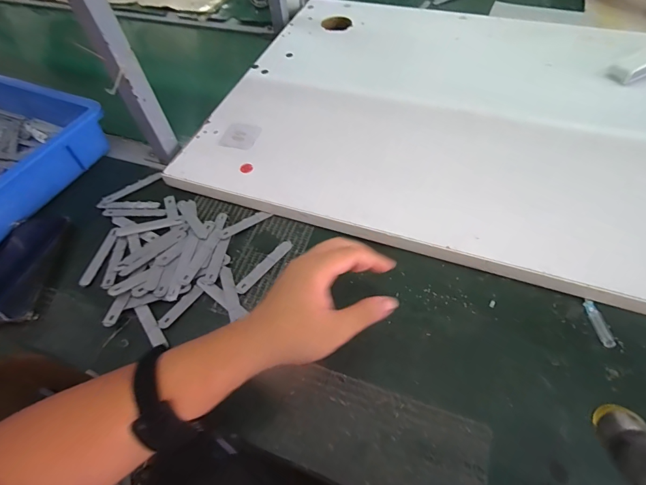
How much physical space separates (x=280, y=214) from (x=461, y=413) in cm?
32.2

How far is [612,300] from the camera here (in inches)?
16.36

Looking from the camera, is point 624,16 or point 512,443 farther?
point 624,16

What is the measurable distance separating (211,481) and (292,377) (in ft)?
0.460

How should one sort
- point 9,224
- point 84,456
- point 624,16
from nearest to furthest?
point 84,456
point 9,224
point 624,16

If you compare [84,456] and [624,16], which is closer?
[84,456]

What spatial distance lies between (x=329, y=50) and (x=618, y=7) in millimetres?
628

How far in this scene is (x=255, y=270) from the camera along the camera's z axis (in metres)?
0.490

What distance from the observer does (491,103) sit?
62.5cm

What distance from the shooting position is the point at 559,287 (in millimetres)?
433

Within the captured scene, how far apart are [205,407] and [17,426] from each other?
0.139 m

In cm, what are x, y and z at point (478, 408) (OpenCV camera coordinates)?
(15.7, 16.8, 38.5)

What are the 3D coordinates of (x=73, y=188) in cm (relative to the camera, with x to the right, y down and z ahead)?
(-40.4, -8.8, 61.7)

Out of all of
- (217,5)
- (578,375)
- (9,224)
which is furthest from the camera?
(217,5)

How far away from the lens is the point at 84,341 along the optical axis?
45.2 cm

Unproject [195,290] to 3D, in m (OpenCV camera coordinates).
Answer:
(-0.160, 0.060, 0.479)

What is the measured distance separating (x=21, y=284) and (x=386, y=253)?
22.08 inches

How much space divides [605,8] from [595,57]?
26.2 centimetres

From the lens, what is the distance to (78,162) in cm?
61.4

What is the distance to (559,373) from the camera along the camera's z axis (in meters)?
0.398

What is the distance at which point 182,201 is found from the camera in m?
0.570

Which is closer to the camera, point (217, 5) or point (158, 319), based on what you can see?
point (158, 319)

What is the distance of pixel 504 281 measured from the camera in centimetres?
46.0
